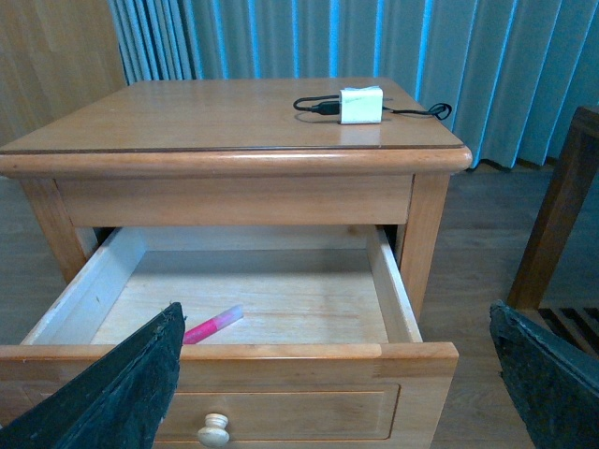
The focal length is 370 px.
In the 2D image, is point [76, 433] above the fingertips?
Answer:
no
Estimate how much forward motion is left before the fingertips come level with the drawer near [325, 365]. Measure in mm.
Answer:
108 millimetres
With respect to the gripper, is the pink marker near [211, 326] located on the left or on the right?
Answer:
left
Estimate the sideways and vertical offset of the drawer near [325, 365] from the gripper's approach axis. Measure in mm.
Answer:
10 millimetres right, then 151 millimetres down
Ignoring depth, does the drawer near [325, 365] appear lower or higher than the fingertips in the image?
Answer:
lower
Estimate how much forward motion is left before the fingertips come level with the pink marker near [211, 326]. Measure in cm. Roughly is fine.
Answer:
23 centimetres
